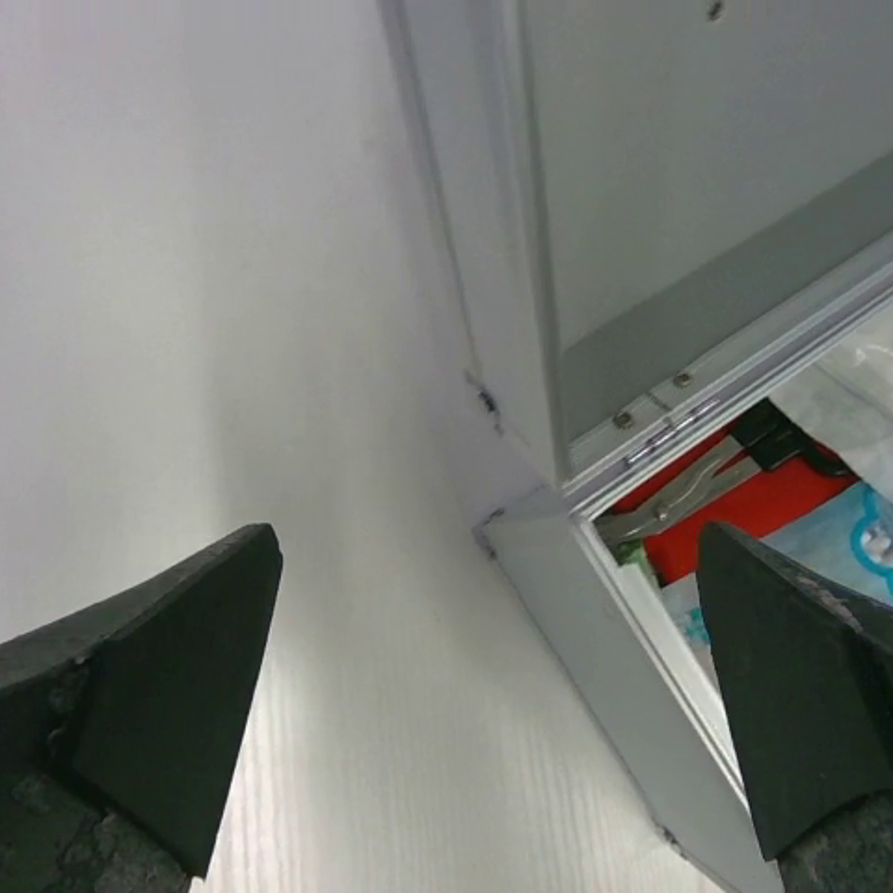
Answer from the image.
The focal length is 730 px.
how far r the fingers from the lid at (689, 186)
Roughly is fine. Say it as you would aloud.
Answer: eleven centimetres
